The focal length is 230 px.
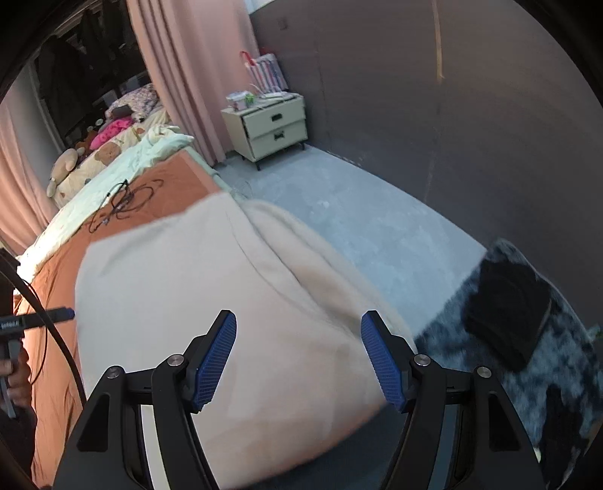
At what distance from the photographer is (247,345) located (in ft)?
0.69

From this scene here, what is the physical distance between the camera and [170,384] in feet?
0.20

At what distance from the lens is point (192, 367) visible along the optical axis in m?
0.07

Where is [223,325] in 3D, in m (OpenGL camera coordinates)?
(-0.034, -0.032, -0.101)

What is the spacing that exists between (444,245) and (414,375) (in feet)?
3.64

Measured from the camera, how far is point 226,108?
57.74 inches

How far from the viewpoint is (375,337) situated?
96mm

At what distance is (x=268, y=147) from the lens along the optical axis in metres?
1.52

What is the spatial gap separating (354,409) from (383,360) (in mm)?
119

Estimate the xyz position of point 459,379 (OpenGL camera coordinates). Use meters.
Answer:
(0.060, -0.046, -0.064)

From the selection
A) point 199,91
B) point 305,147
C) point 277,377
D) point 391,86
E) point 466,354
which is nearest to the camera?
point 277,377

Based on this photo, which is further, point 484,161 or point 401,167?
point 401,167

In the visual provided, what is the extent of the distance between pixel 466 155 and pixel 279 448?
119.0 centimetres

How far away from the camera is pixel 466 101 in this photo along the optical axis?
2.088 feet

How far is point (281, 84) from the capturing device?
1.45 meters

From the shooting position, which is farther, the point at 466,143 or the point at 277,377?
the point at 466,143

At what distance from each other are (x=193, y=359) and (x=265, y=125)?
1.61 m
